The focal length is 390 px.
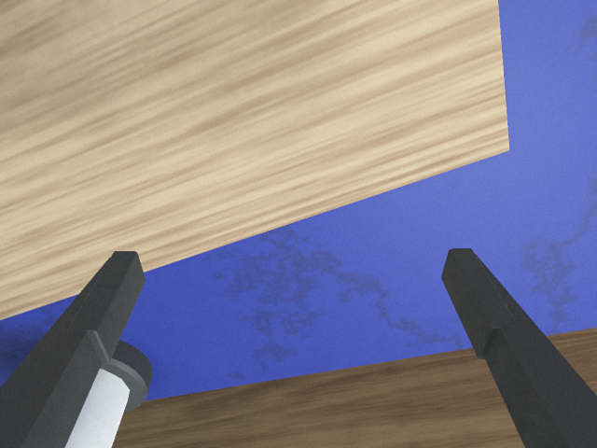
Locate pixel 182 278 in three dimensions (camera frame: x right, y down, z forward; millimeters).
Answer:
(-82, 39, 276)

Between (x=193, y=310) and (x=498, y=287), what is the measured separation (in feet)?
0.75

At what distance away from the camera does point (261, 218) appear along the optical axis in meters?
0.25

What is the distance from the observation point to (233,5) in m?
0.18

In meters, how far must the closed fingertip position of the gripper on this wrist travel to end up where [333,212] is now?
0.11

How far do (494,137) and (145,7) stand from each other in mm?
191

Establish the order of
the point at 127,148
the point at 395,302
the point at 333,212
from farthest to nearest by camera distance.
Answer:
the point at 395,302 > the point at 333,212 > the point at 127,148

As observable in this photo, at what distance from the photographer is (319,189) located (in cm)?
23.6

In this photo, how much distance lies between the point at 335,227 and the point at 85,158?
6.04 inches

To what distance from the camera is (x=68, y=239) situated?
253mm

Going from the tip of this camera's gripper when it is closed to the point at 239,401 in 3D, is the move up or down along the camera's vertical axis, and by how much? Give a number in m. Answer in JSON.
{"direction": "down", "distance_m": 0.245}

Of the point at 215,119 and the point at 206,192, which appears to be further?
the point at 206,192

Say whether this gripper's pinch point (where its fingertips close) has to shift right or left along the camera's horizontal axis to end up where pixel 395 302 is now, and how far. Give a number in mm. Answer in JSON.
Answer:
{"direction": "right", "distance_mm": 76}

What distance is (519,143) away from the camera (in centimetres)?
22.1

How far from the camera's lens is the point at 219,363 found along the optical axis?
1.098 ft

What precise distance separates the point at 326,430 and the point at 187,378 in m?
0.25

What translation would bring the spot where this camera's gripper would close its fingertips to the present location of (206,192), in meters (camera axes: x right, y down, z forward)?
(-0.054, -0.033, 0.097)

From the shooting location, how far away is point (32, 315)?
0.967 feet

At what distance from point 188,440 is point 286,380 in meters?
0.16

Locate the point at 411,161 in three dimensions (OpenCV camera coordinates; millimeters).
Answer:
(66, -36, 226)

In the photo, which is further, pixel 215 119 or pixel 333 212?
pixel 333 212

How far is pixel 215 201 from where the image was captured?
23.9cm

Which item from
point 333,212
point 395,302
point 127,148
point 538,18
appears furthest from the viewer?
point 395,302

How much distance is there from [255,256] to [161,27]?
0.14 m

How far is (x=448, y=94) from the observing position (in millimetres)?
204

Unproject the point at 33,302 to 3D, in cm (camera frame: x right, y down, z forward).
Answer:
(-19.5, 5.8, 28.6)

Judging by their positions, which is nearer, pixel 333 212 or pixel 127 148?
pixel 127 148
